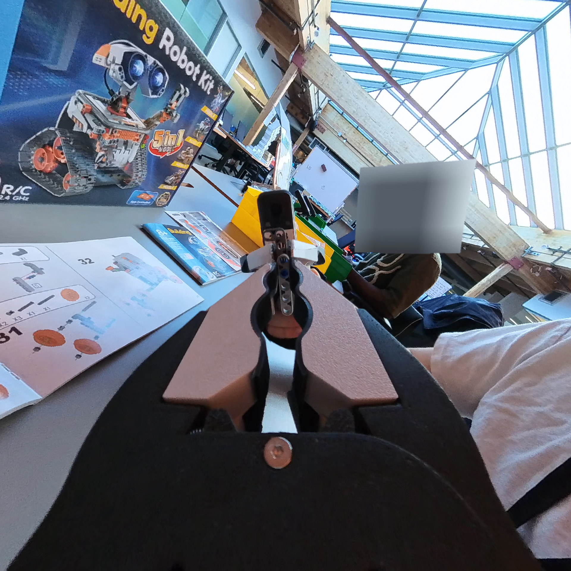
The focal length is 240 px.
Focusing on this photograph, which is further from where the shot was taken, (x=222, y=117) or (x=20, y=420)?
(x=222, y=117)

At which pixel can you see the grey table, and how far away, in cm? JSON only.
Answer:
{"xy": [46, 432], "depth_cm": 13.3}

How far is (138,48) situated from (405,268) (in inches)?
42.79

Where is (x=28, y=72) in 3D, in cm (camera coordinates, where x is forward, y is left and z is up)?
(17.4, 18.7, 15.5)

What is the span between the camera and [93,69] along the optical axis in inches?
8.02

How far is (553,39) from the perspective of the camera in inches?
150.35

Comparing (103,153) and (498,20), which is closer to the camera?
(103,153)

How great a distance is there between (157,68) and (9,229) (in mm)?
209

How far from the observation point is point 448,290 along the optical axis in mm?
3547

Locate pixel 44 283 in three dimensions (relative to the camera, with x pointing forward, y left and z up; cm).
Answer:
(18.8, 18.9, 0.1)

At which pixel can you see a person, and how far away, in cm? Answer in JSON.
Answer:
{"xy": [398, 278], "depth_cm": 106.3}

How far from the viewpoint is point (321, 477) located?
0.047m

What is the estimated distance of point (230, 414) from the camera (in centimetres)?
7.0

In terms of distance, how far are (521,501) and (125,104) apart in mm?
539

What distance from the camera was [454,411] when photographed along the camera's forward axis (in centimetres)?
6.1

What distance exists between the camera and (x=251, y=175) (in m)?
4.458

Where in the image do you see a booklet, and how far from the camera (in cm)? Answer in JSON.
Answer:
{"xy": [191, 247], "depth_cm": 38.9}

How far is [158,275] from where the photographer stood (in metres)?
0.289

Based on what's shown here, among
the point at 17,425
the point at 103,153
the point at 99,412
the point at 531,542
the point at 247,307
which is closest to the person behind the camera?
the point at 247,307

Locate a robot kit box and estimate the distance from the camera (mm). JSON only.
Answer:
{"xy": [92, 108], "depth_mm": 225}

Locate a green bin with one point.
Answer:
[333, 266]

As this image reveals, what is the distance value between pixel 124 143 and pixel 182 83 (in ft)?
0.321

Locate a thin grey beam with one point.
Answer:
(285, 296)
